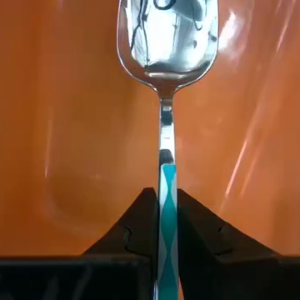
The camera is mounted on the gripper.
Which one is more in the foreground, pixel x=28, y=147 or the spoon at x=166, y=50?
The spoon at x=166, y=50.
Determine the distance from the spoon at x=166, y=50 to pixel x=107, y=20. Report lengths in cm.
5.6 cm.
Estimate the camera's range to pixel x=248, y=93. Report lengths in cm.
14.7 cm.
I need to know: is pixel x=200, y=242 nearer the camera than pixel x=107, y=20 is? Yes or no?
Yes.
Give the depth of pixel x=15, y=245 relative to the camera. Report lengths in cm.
13.6 cm.
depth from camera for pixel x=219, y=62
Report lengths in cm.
14.0 cm.
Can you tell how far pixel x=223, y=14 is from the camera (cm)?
13.2 cm.
